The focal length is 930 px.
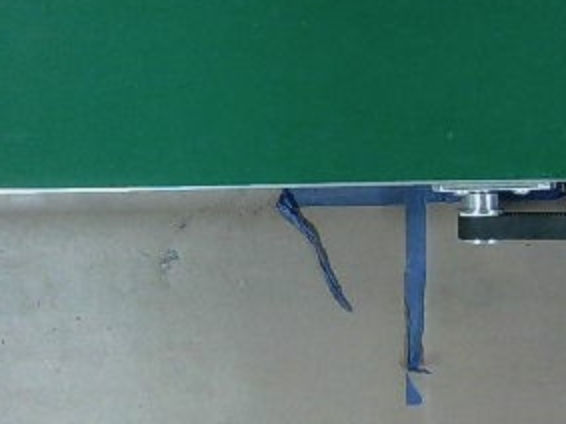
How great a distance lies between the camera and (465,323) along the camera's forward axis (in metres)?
0.44

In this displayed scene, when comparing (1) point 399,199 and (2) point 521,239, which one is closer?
(2) point 521,239

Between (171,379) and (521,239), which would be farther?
(171,379)

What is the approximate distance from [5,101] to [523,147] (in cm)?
20.7

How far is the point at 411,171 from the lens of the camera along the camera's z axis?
36.8cm

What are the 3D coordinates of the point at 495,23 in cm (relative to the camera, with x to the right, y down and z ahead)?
(8.4, -7.5, 36.3)

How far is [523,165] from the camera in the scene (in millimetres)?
365

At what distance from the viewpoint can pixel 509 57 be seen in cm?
36.4

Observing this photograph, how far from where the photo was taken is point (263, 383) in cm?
45.0

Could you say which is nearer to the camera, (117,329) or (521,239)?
(521,239)

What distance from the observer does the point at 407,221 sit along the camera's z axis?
44.0 centimetres

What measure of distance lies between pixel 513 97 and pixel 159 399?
8.73 inches

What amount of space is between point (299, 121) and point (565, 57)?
0.11m

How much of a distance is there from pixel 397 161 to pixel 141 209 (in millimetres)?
139

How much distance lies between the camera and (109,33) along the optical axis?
1.224 feet

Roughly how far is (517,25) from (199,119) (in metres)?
0.13

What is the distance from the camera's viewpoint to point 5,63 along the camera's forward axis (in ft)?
1.23

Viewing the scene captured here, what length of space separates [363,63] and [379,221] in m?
0.10

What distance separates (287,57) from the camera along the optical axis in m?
0.37

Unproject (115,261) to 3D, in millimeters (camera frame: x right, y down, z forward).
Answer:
(-80, 23, 450)

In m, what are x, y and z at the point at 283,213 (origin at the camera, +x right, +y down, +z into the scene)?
(0.000, 0.000, 0.444)
